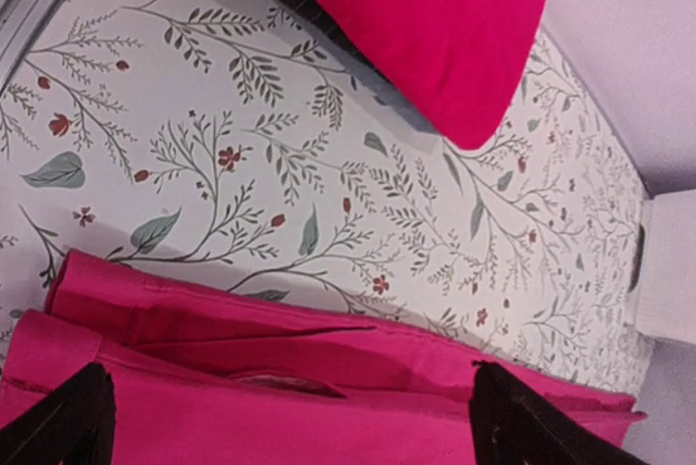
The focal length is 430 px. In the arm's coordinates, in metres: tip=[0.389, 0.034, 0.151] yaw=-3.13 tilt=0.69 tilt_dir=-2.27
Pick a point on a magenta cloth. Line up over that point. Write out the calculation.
Magenta cloth: at (237, 387)
Going straight down, the gripper lands at: (175, 291)
Error right in the image ~ 0.025 m
Error up in the image ~ -0.049 m
Image right, in the arm's axes = (cos(yaw), sin(yaw)) = (cos(-3.13), sin(-3.13)) = (-1.000, -0.012)
Image up, in the arm's axes = (-sin(yaw), cos(yaw)) = (0.012, -1.000)
Move = error right * image right + error up * image up = 0.025 * (-1.000, -0.012) + (-0.049) * (0.012, -1.000) = (-0.026, 0.049) m
New position = tip + move = (0.389, 0.034) + (-0.026, 0.049) = (0.363, 0.083) m
Length of the move = sqrt((-0.026)**2 + 0.049**2) = 0.055 m
Lined up already (within 0.02 m)? 0.055 >= 0.02, so no
